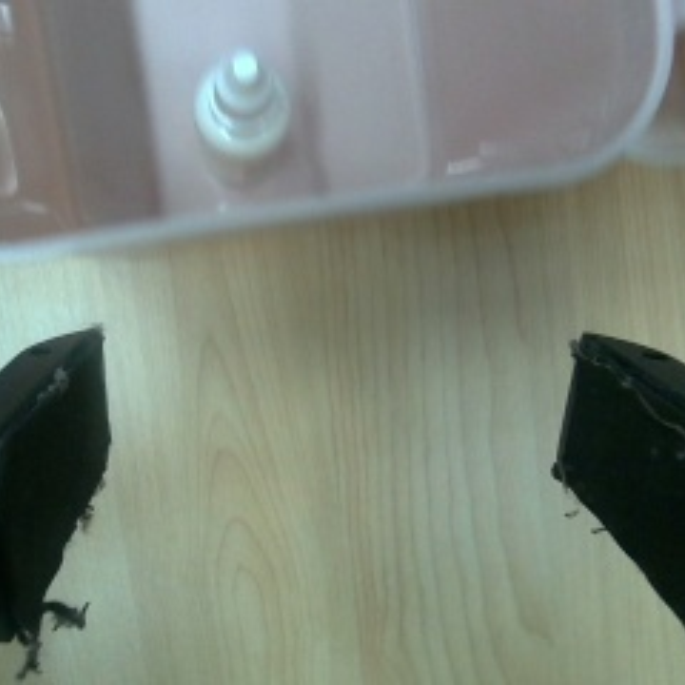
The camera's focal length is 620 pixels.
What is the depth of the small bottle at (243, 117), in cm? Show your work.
Actual size ≈ 3.8 cm
Edge pixels: (217, 66), (265, 160)
Apparent size = √((265 - 217)² + (160 - 66)²) = 106 px
Distance = focal length · actual size / apparent size = 620 · 3.8 / 106 = 22.2 cm
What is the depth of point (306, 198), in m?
0.244
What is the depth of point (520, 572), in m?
0.268
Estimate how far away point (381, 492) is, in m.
0.260
